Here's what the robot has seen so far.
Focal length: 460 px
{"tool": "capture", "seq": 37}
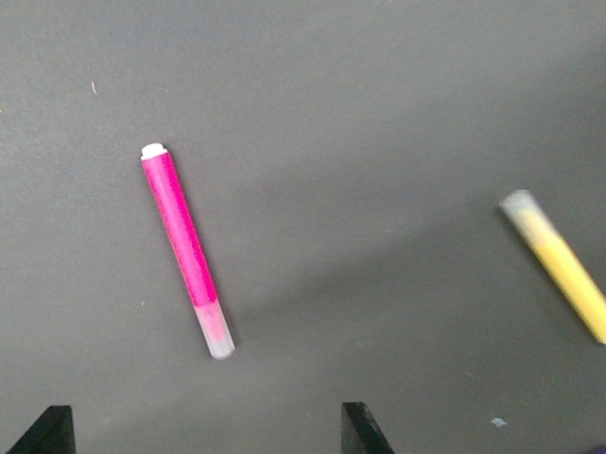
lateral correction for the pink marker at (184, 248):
left
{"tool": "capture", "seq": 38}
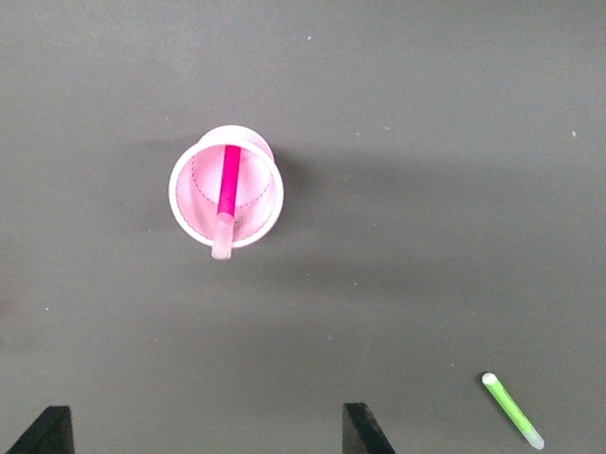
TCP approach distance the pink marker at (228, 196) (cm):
24.1
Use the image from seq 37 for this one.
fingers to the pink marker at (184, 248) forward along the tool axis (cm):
11.5
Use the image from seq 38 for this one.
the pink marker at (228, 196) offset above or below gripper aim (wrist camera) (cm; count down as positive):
-9.5
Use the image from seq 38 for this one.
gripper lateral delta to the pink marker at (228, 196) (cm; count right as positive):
0.1
